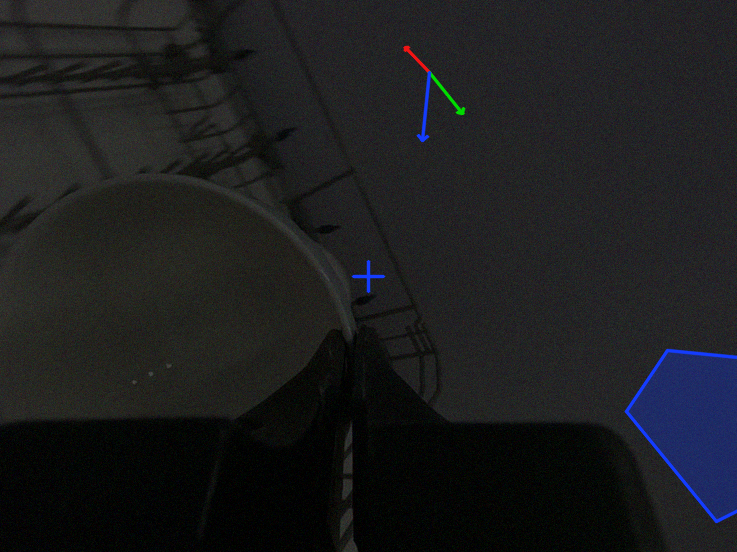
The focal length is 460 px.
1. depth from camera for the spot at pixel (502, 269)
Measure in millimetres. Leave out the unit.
481
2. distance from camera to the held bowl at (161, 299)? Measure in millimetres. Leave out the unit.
173
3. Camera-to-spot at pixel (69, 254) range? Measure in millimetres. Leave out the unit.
146
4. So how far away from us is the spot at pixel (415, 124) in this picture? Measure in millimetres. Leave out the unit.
481
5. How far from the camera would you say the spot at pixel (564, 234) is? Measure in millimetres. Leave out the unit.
438
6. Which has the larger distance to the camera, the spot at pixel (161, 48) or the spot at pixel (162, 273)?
spot at pixel (161, 48)
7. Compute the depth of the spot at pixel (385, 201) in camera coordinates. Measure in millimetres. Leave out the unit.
523
